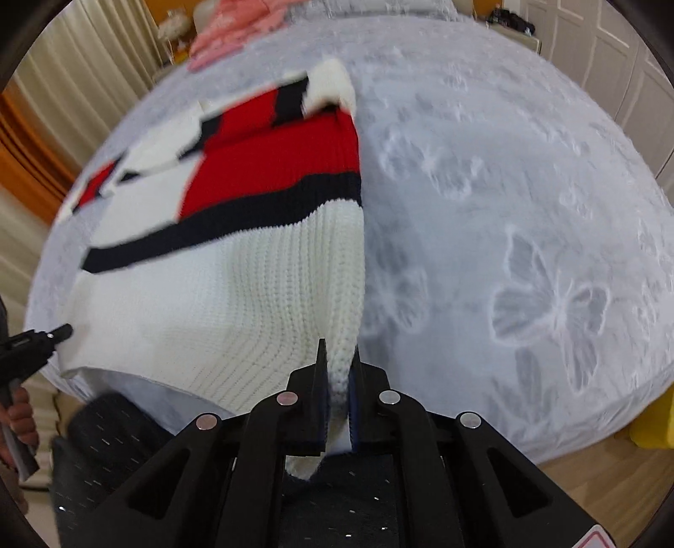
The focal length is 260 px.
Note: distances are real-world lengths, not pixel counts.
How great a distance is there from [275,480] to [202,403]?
171 millimetres

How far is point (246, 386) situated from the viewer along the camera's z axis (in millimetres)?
143

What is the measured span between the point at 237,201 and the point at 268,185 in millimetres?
31

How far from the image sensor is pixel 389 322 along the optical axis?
0.184m

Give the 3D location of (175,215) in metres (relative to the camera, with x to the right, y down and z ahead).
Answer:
(-0.174, -0.072, 0.233)

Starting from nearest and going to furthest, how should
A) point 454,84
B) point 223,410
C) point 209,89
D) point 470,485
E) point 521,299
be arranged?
point 470,485 < point 223,410 < point 521,299 < point 454,84 < point 209,89

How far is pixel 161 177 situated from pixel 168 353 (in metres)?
0.259

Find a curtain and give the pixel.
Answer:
[84, 84]

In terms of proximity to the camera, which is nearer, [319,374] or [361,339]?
[319,374]

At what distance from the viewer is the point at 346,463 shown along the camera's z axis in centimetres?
13.6

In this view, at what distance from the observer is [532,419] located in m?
0.137

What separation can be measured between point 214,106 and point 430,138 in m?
0.438

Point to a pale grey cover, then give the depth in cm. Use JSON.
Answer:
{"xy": [526, 236], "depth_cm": 19.6}

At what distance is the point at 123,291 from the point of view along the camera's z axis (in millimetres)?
203

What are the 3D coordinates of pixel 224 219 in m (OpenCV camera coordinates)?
(-0.099, -0.055, 0.208)

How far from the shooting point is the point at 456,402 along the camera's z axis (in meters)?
0.153

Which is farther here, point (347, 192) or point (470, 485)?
point (347, 192)

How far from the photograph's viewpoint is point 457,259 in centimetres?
19.8

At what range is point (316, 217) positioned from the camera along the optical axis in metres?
0.171
